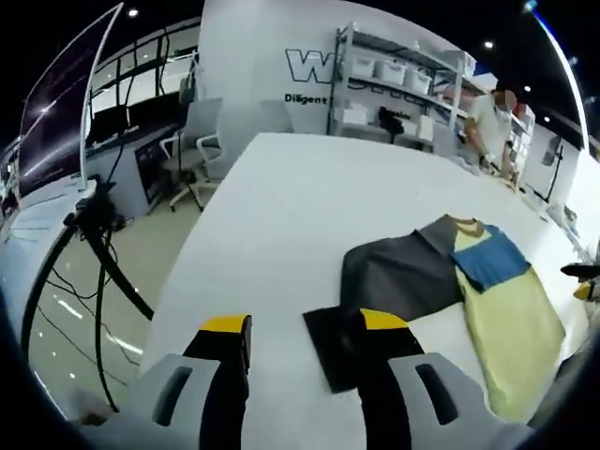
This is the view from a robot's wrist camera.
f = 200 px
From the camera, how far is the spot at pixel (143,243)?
1.2 metres

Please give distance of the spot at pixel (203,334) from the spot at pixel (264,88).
2.6 metres

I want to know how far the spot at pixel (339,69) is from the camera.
1.8 metres

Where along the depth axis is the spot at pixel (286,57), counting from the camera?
1.8 metres

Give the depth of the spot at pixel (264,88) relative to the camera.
2.0 metres

